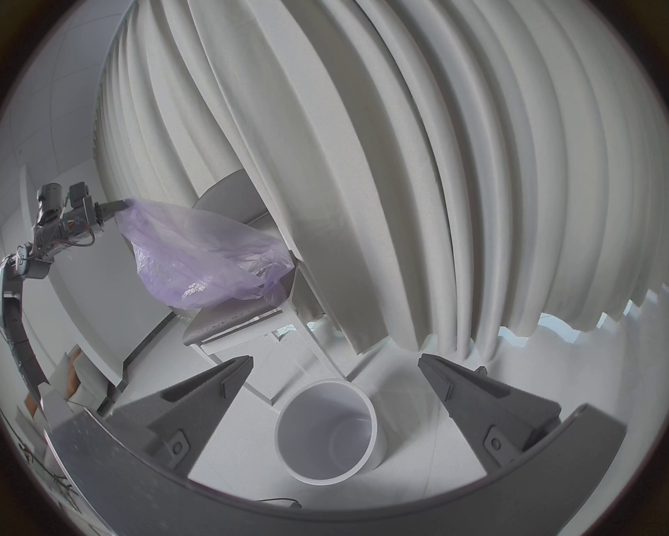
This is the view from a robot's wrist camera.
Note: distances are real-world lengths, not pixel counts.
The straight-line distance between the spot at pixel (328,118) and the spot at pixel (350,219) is 244 mm.
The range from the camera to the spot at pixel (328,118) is 297 mm.
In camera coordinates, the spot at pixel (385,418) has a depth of 435 mm.
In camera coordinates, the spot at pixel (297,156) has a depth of 372 mm.
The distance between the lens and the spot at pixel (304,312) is 895 mm.
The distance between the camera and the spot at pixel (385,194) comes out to 340 mm.
